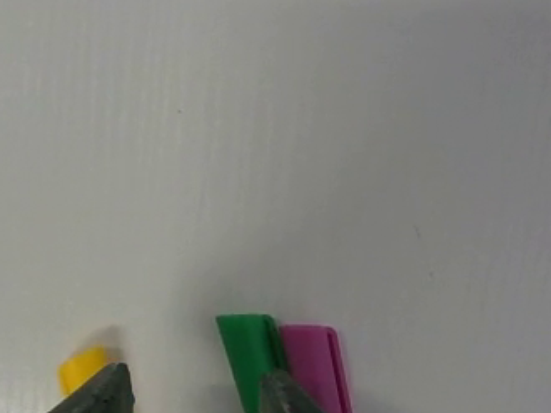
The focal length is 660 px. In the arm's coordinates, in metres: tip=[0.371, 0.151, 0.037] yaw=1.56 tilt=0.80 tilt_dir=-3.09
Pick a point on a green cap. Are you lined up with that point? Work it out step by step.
Green cap: pixel (249, 336)
Going straight down, the gripper lands at: (215, 353)
Gap right in the image ~ 0.009 m
Gap up in the image ~ 0.006 m
Image right, in the arm's axes = (cos(yaw), sin(yaw)) = (cos(1.56), sin(1.56)) = (0.011, 1.000)
Image up, in the arm's axes = (-sin(yaw), cos(yaw)) = (-1.000, 0.011)
Move = gap right * image right + gap up * image up = 0.009 * (0.011, 1.000) + 0.006 * (-1.000, 0.011) = (-0.006, 0.009) m
Goal = tip + move = (0.371, 0.151) + (-0.006, 0.009) = (0.365, 0.160) m
Length of the move = sqrt((-0.006)**2 + 0.009**2) = 0.011 m
Lined up (within 0.02 m)? 0.011 < 0.02, so yes
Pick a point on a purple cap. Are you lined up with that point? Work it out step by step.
Purple cap: pixel (313, 346)
Going straight down, the gripper lands at: (215, 353)
Gap right in the image ~ 0.025 m
Gap up in the image ~ 0.003 m
Image right, in the arm's axes = (cos(yaw), sin(yaw)) = (cos(1.56), sin(1.56)) = (0.011, 1.000)
Image up, in the arm's axes = (-sin(yaw), cos(yaw)) = (-1.000, 0.011)
Move = gap right * image right + gap up * image up = 0.025 * (0.011, 1.000) + 0.003 * (-1.000, 0.011) = (-0.003, 0.025) m
Goal = tip + move = (0.371, 0.151) + (-0.003, 0.025) = (0.368, 0.176) m
Length of the move = sqrt((-0.003)**2 + 0.025**2) = 0.025 m
Lined up (within 0.02 m)? 0.025 >= 0.02, so no
